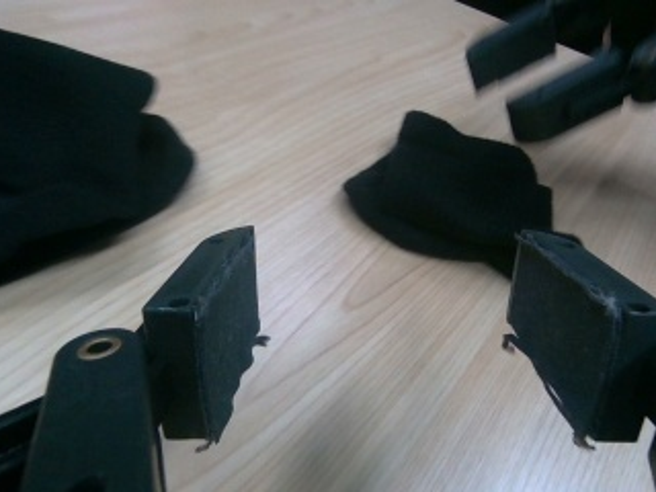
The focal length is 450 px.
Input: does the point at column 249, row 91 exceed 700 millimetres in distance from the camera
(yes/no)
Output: No
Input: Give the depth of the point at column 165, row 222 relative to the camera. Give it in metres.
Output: 0.181 metres
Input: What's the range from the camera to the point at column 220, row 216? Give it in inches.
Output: 7.4 inches
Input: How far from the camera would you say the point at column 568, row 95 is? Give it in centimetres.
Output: 15.7 centimetres
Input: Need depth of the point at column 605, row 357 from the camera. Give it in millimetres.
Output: 70 millimetres
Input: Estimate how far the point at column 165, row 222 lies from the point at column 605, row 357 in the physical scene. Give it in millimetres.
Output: 159 millimetres
